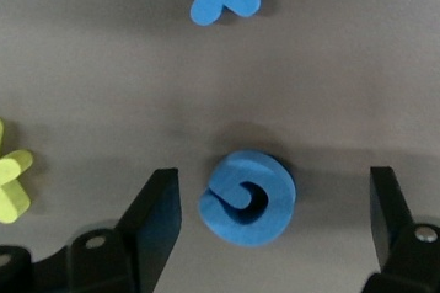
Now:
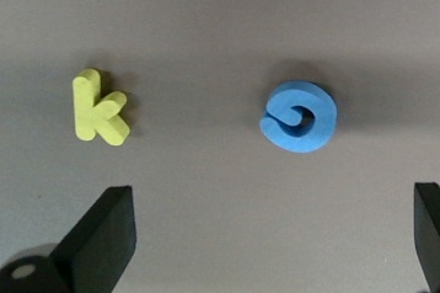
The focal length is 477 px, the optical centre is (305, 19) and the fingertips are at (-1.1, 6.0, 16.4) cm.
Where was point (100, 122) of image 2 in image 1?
out of view
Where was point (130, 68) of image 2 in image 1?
[44, 120]
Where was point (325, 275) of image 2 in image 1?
out of view
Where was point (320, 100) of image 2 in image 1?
[276, 177]
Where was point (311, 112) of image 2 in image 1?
[264, 192]
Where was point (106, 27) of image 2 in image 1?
[22, 64]
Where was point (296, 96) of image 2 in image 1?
[248, 169]
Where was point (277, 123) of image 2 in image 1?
[220, 204]
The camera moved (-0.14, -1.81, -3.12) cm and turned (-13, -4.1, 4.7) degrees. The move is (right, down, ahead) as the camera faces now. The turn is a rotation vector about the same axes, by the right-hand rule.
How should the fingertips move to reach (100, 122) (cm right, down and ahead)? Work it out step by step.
In image 1: out of view, so can't triangulate
Estimated depth: about 21.0 cm
Right of the camera = (x - centre x) * depth / focal length = (100 - 305) * 21.0 / 477 = -9.0 cm
Down from the camera = (y - centre y) * depth / focal length = (122 - 19) * 21.0 / 477 = 4.5 cm
Offset = (right, down, depth) - fingertips = (-9.0, 4.5, 21.0) - (-1.1, 6.0, 16.4) = (-7.9, -1.5, 4.6) cm
Between the fingers? no
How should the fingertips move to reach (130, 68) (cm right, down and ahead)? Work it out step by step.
In image 1: (44, 120)
Lens distortion: small
Without the rotation = (44, 120) rotated by (13, 4.1, -4.7) degrees = (97, 27)
Shift in y = 27 - 68 = -41 px
Pixels from centre = 27 - 19 = 8 px
Depth = (focal length * move down - pixels from centre * move ahead) / shift = (477 * (-1.81) - 8 * (-3.12)) / (-41) = (-863.37 - (-24.96)) / (-41) = -838.41 / (-41) = 20.4 cm
Right of the camera = (x - centre x) * depth / focal length = (130 - 305) * 20.4 / 477 = -7.5 cm
Down from the camera = (y - centre y) * depth / focal length = (68 - 19) * 20.4 / 477 = 2.1 cm
Offset = (right, down, depth) - fingertips = (-7.5, 2.1, 20.4) - (-1.1, 6.0, 16.4) = (-6.4, -3.9, 4.0) cm
Between the fingers? no
